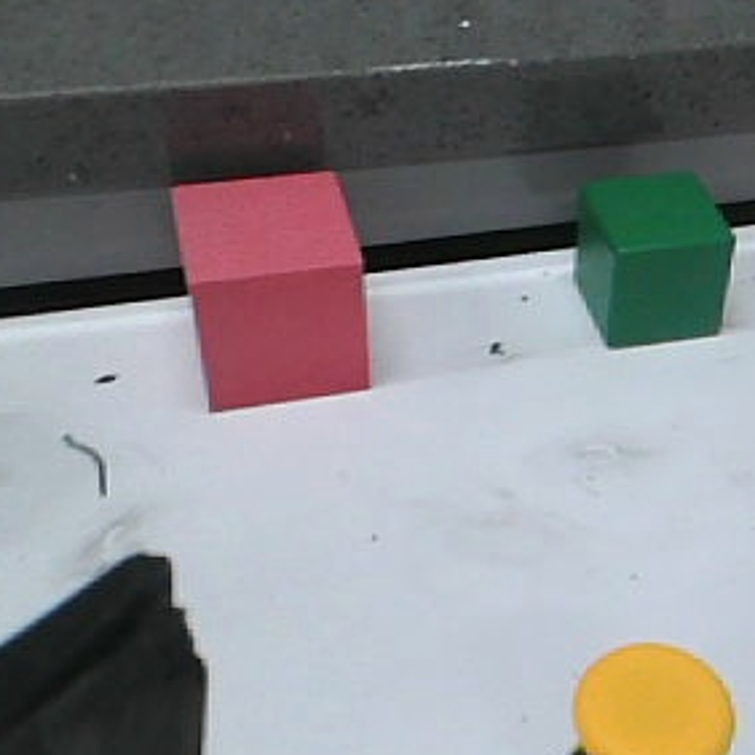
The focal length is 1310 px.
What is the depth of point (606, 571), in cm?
43.3
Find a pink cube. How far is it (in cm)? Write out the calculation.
Pixel: (271, 247)
Endpoints: (258, 176), (292, 396)
Size in pixels = sqrt((292 - 258)^2 + (396 - 176)^2) = 223 px
Real size: about 8.1 cm
Distance = focal length * real size / size in pixels = 1310 * 8.1 / 223 = 47.6 cm
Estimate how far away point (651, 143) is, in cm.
54.1
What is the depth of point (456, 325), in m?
0.523
